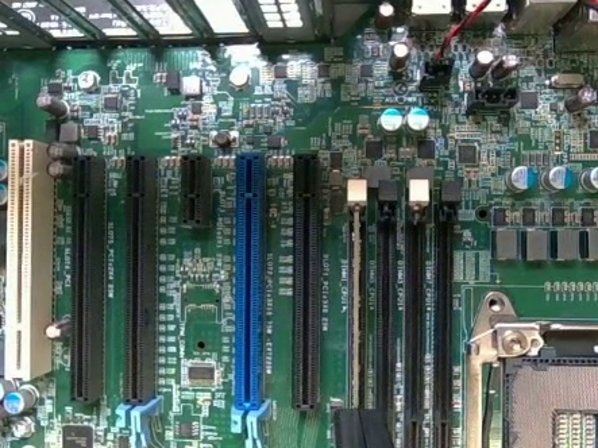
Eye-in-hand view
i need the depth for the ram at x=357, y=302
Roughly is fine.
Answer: 19 cm.
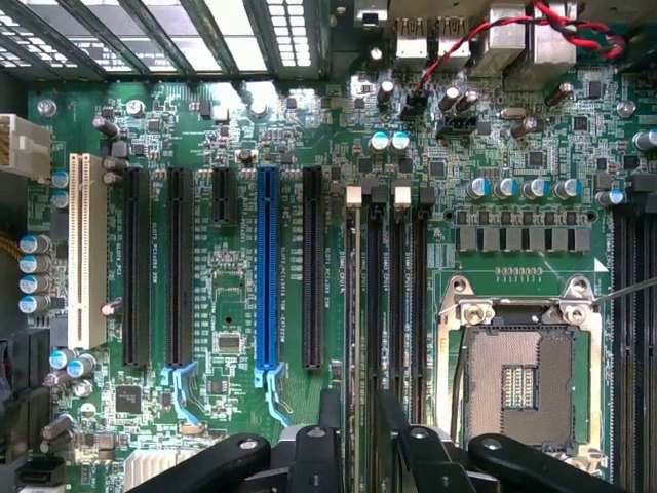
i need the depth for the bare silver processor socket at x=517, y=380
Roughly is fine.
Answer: 19 cm.
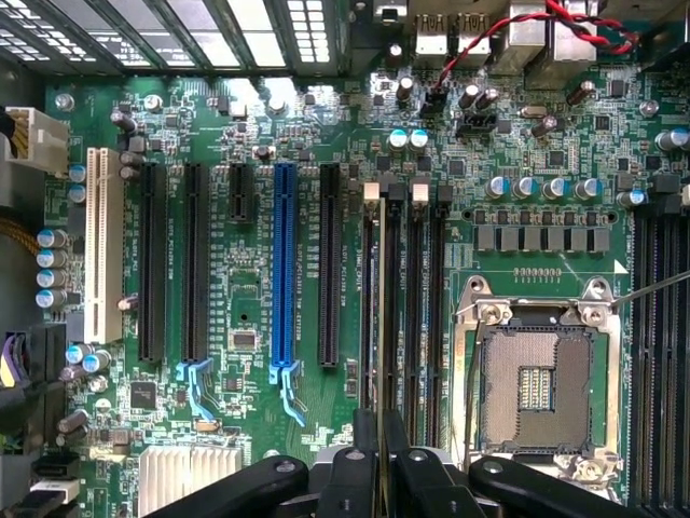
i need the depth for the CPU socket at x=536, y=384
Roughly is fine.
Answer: 19 cm.
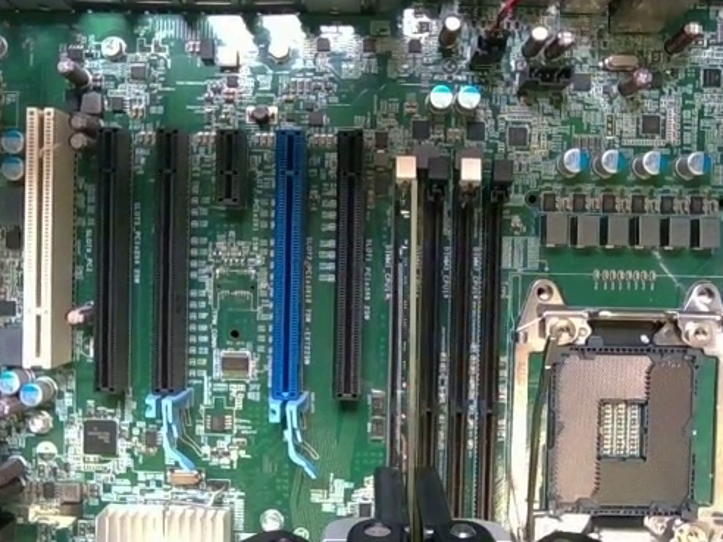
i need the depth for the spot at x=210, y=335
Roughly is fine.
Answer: 20 cm.
